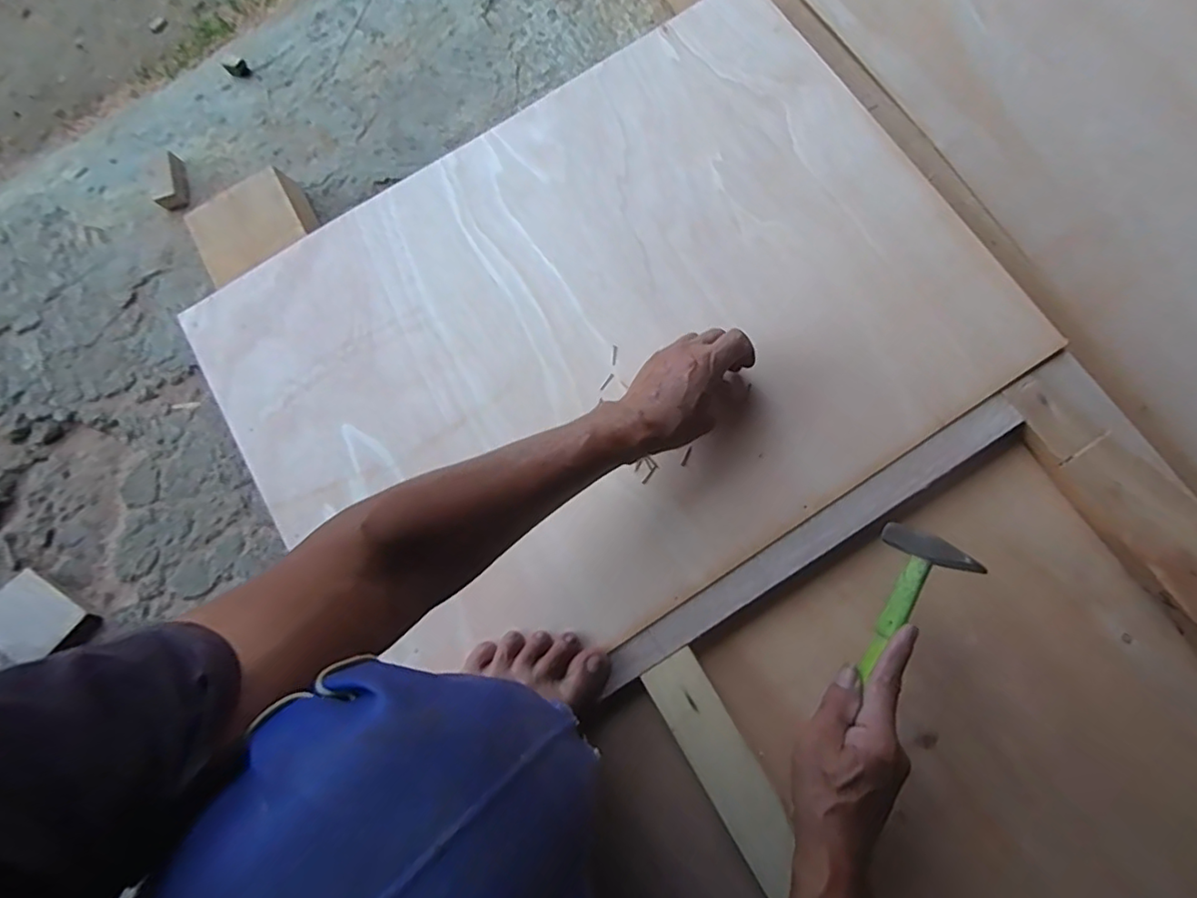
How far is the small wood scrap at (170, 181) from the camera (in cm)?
77.0
